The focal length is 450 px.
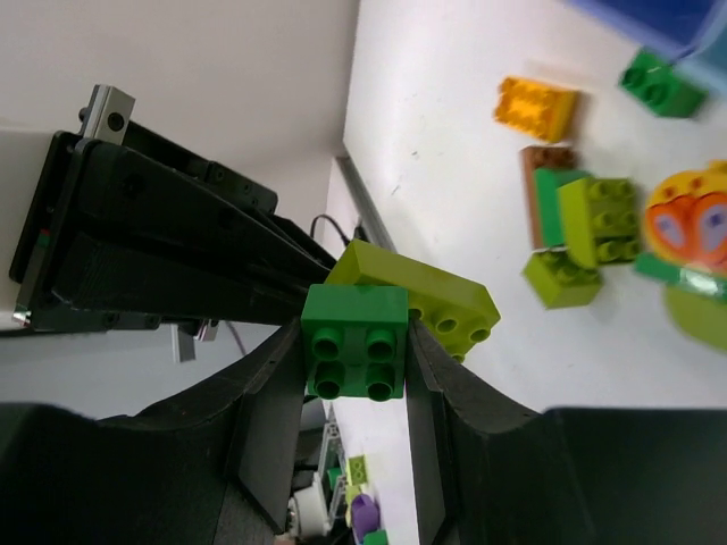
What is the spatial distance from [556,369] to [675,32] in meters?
0.22

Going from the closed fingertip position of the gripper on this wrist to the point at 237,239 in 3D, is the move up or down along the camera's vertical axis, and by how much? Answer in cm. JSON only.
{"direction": "up", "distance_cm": 3.2}

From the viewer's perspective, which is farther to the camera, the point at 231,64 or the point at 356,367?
the point at 231,64

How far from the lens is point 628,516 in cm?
2.9

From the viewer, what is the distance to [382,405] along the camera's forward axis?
67.8 centimetres

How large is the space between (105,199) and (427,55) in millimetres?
403

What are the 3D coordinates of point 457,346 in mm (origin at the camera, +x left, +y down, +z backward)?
(-33, 30, -174)

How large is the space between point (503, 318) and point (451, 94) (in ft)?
0.71

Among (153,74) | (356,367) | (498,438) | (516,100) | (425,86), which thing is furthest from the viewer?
(153,74)

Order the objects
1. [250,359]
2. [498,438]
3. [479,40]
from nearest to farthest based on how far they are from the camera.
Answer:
[498,438], [250,359], [479,40]

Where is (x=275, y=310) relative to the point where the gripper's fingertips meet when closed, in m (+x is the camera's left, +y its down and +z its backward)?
(0.038, -0.001, -0.049)

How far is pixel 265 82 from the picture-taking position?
712mm

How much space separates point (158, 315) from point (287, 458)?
0.10 metres

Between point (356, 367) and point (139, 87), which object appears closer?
point (356, 367)

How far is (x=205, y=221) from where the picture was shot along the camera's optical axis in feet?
0.56

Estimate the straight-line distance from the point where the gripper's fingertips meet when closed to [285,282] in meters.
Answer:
0.06

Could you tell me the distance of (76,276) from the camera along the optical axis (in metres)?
0.15

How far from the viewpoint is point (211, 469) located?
0.06 metres

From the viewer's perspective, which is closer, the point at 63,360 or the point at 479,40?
the point at 479,40

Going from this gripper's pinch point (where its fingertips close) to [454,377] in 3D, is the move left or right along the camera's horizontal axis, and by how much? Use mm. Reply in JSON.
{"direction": "right", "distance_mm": 23}

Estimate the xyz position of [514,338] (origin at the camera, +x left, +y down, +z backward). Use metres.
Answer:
(-0.111, 0.055, -0.352)

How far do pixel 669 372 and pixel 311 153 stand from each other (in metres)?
0.70

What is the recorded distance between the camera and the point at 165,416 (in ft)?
0.22

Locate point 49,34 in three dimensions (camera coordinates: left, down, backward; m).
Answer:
(0.439, -0.318, -0.597)

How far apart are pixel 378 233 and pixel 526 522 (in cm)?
60.0

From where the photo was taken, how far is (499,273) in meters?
0.36

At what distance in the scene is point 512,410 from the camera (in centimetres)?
7.3
